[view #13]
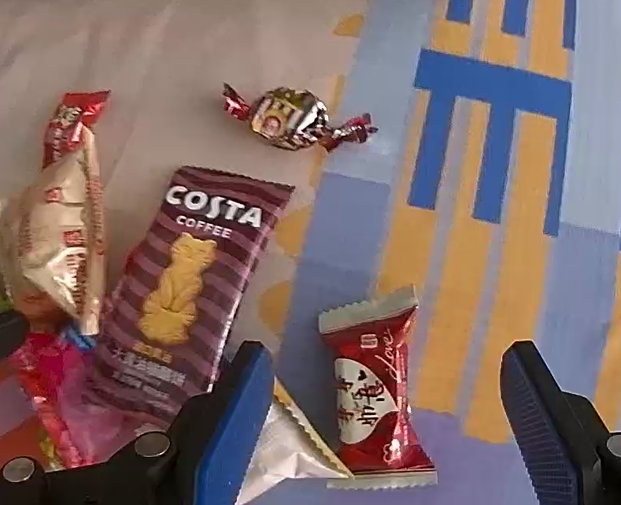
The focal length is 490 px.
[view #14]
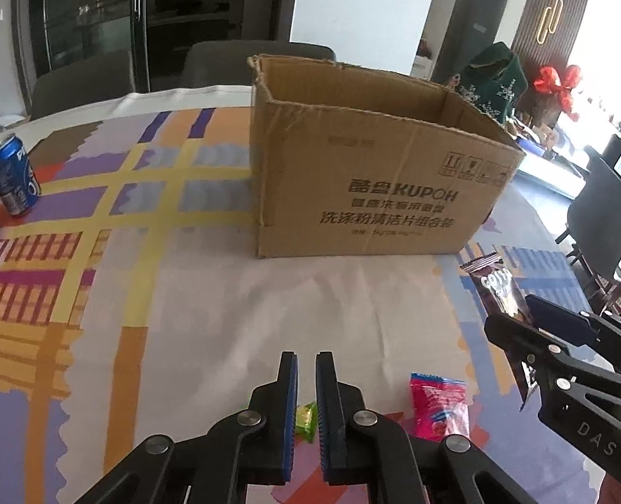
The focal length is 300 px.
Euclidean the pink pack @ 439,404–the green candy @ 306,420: 3.8 inches
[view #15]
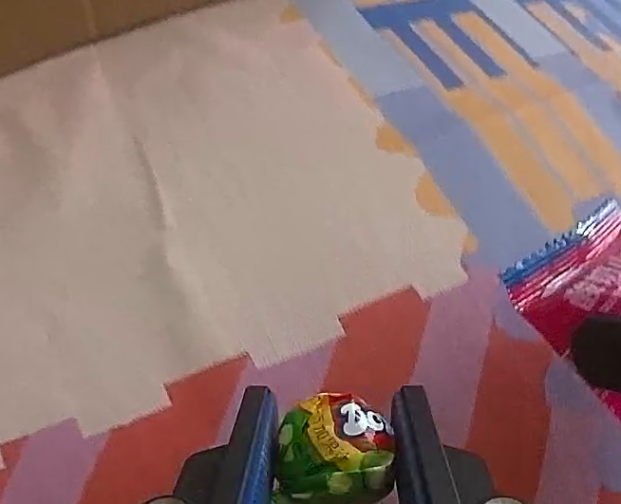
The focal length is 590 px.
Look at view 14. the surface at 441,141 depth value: 7.6 inches
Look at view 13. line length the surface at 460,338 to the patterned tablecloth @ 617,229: 2.7 inches
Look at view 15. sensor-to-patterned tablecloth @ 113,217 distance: 7.0 inches
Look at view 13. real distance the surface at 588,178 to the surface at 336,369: 4.4 inches
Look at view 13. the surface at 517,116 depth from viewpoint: 6.3 inches
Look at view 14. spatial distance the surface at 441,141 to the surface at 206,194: 9.8 inches
